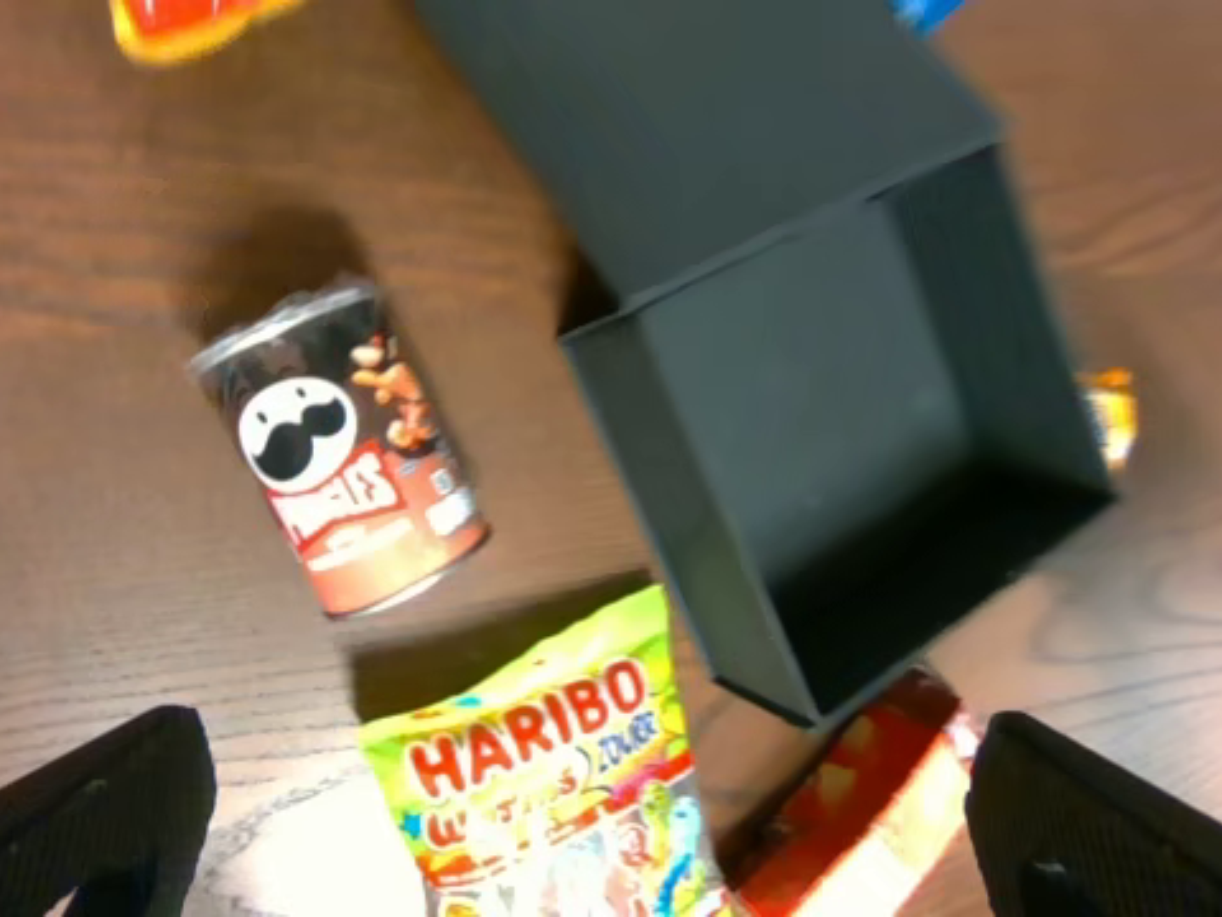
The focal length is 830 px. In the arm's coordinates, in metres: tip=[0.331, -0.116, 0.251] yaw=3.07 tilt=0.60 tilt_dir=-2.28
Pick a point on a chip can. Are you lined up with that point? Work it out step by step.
Chip can: at (309, 380)
Where the gripper would land if it went straight down: (358, 568)
Gap right in the picture ≈ -0.016 m
Gap up in the picture ≈ 0.061 m
Picture right, in the arm's axes = (cos(yaw), sin(yaw)) = (cos(3.07), sin(3.07)) = (-0.997, 0.072)
Picture up, in the arm's axes = (-sin(yaw), cos(yaw)) = (-0.072, -0.997)
Move = gap right × picture right + gap up × picture up = -0.016 × (-0.997, 0.072) + 0.061 × (-0.072, -0.997) = (0.012, -0.062) m
Target = tip + move = (0.331, -0.116) + (0.012, -0.062) = (0.343, -0.178) m
Distance to move = √(0.012² + (-0.062)²) = 0.063 m
Lined up (within 0.02 m)? 0.063 ≥ 0.02, so no
